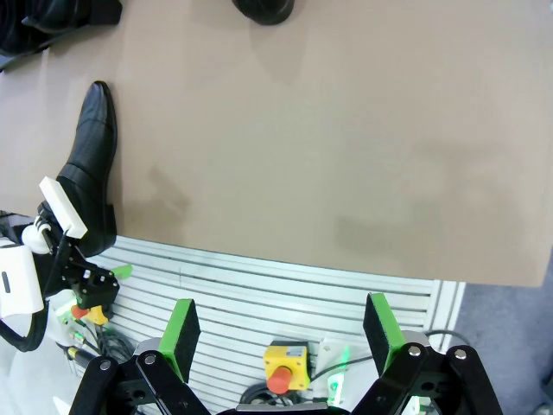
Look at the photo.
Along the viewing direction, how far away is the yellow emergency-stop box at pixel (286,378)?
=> Around 48.1 centimeters.
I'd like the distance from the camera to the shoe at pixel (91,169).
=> Around 39.4 centimeters.
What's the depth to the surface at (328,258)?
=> Around 37.8 centimeters.
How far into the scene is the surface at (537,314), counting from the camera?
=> Around 106.5 centimeters.
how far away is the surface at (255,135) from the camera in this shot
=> Around 37.7 centimeters.
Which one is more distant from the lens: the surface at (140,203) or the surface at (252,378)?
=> The surface at (252,378).
